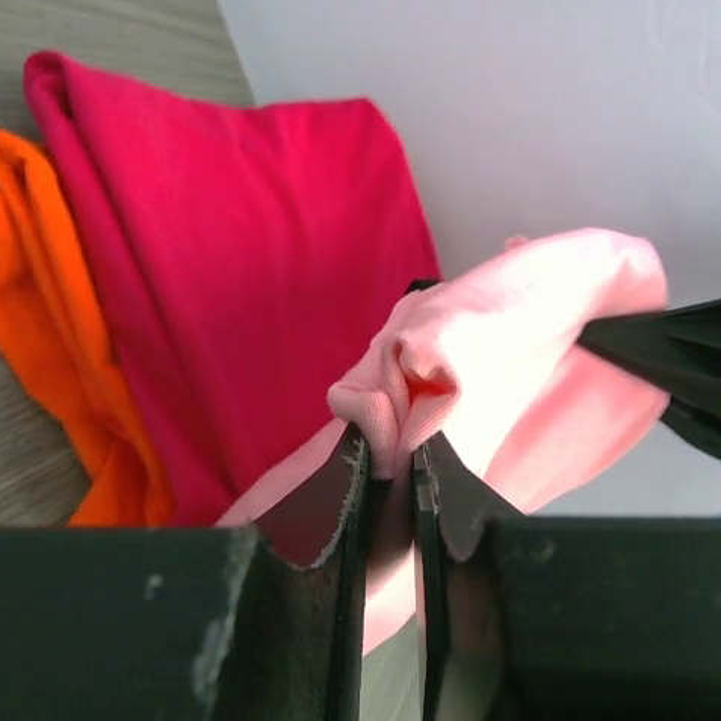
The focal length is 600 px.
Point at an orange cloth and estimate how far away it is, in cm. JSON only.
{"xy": [34, 301], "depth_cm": 19.2}
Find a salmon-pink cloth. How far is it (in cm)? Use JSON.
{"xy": [473, 358], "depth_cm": 14.7}
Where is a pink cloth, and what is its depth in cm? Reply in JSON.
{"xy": [254, 238], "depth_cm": 24.5}
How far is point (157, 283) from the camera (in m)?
0.191
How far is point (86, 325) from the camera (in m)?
0.188
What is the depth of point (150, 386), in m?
0.194
